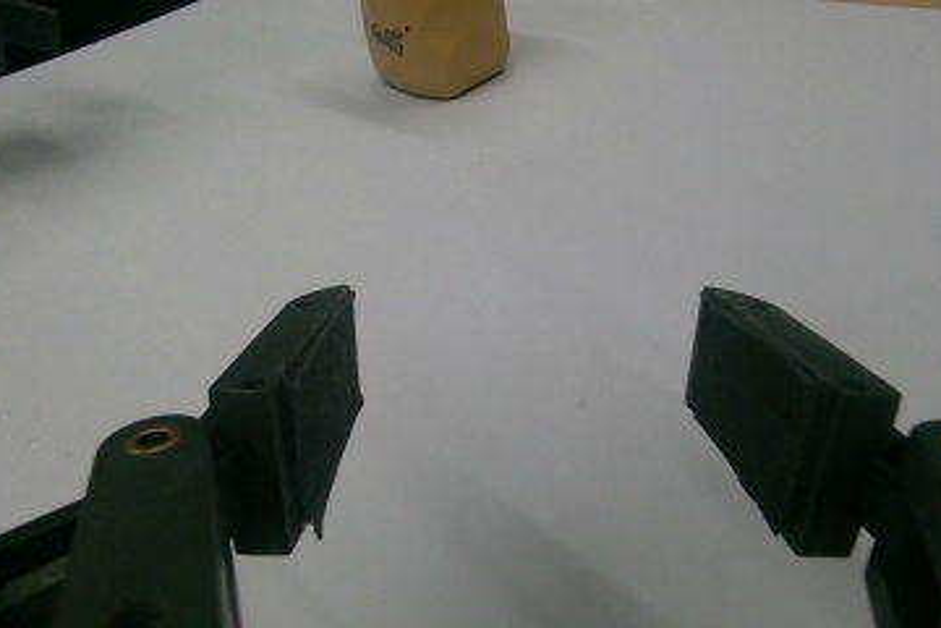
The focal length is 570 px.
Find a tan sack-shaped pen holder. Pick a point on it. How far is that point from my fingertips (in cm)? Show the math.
Where the fingertips would meet: pixel (524, 346), depth ≈ 11.2 cm
Tan sack-shaped pen holder: pixel (437, 40), depth ≈ 28.8 cm
Forward = object depth − fingertip depth = 28.8 − 11.2 = 17.6 cm
Right of the fingertips ≈ -3.0 cm
Down from the fingertips ≈ -14.5 cm
Distance = √(forward² + right² + down²) = √(17.6² + (-3.0)² + (-14.5)²) = 23.0 cm
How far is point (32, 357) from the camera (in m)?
0.209
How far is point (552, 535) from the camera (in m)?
0.136
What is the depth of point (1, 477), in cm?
17.2
